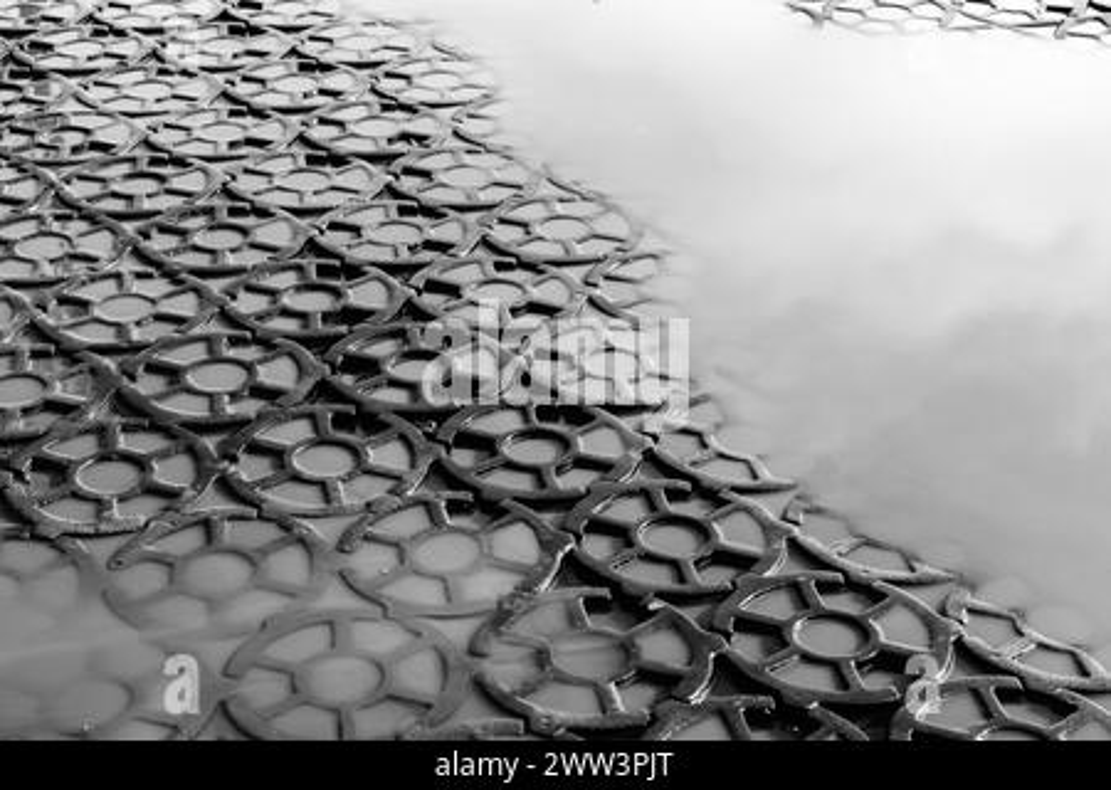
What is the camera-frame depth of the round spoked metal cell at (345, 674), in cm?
144.8
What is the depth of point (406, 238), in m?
1.71
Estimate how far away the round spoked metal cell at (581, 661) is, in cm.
145.5
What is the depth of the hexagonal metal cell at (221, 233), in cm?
170.7
